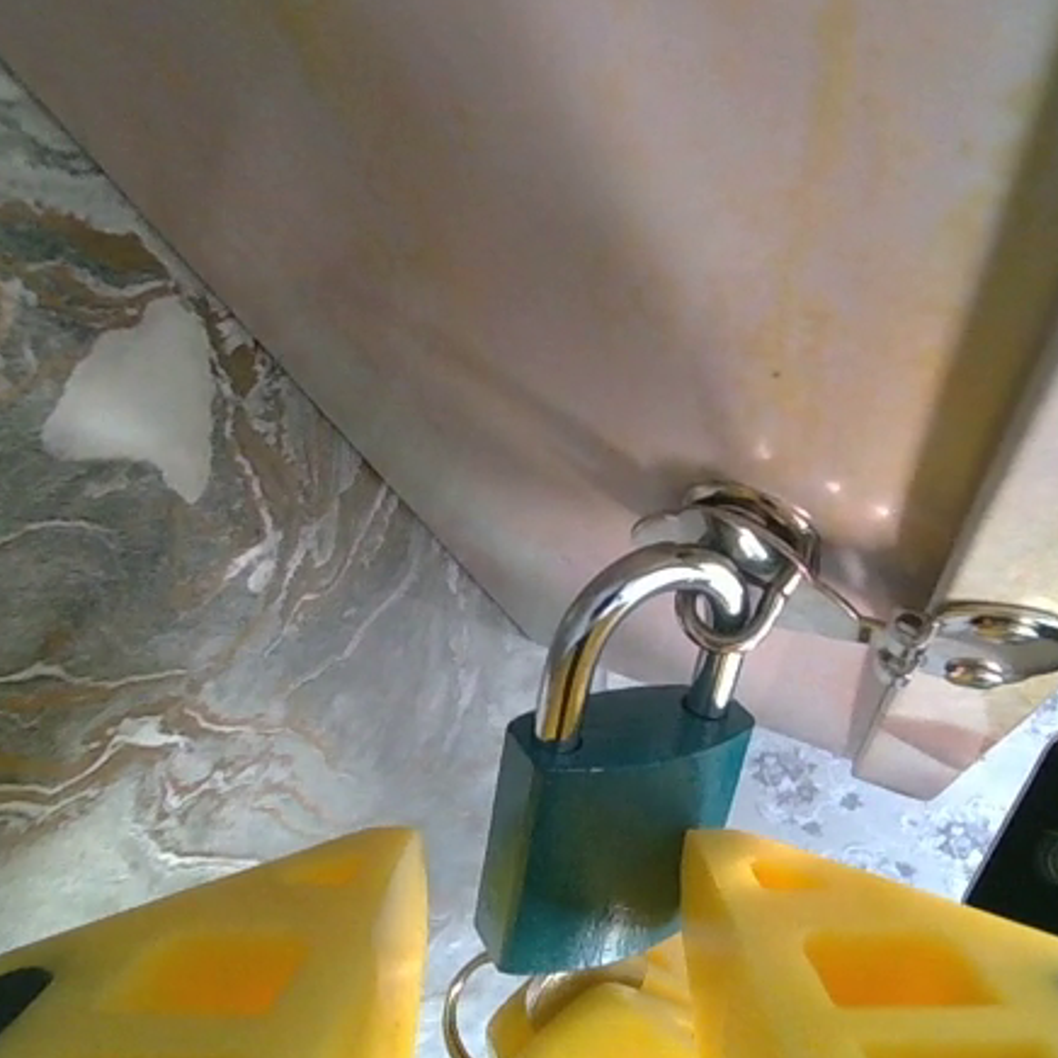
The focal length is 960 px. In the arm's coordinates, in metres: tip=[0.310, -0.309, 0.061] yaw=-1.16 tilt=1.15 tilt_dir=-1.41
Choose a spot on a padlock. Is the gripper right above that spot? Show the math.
Padlock: at (615, 772)
Where the gripper would land: (551, 878)
Offset right in the picture ≈ 0.003 m
Offset up in the picture ≈ 0.015 m
Picture right, in the arm's axes = (cos(yaw), sin(yaw)) = (cos(-1.16), sin(-1.16)) = (0.399, -0.917)
Picture up, in the arm's axes = (-sin(yaw), cos(yaw)) = (0.917, 0.399)
Move = offset right × picture right + offset up × picture up = 0.003 × (0.399, -0.917) + 0.015 × (0.917, 0.399) = (0.015, 0.003) m
Goal = tip + move = (0.310, -0.309) + (0.015, 0.003) = (0.325, -0.306) m
Distance to move = √(0.015² + 0.003²) = 0.015 m
Lined up (within 0.02 m)? 0.015 < 0.02, so yes
